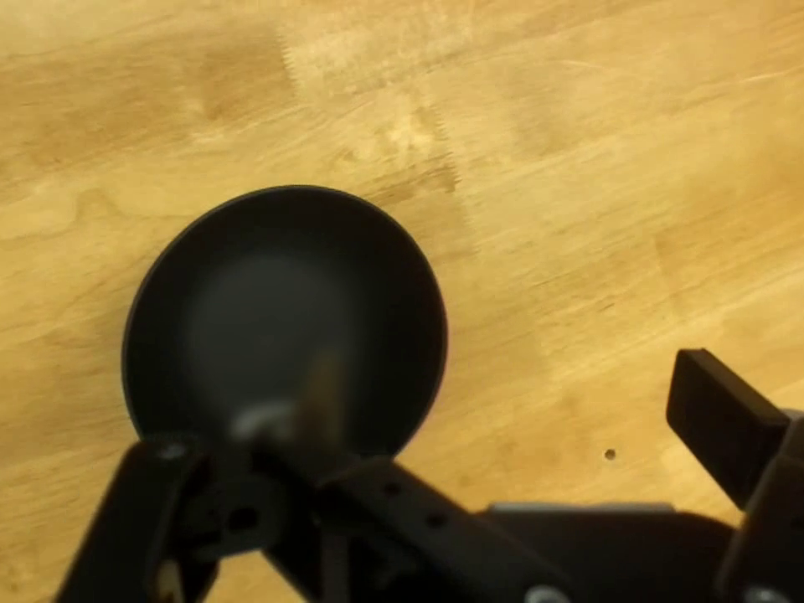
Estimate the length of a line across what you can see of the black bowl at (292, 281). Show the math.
True size ≈ 17.1 cm
Edge pixels: (134, 303), (446, 330)
Size in pixels = √((446 - 134)² + (330 - 303)²) = 313 px
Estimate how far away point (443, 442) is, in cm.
42.3
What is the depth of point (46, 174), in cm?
35.4
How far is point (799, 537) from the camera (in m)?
0.08
